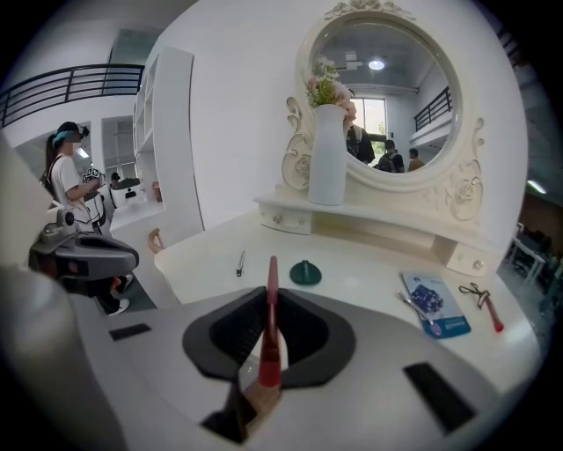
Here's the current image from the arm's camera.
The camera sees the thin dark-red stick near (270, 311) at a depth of 9.7cm.
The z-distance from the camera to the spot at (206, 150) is 66.5cm.
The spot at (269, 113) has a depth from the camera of 40.9cm.
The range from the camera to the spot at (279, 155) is 45.9cm.
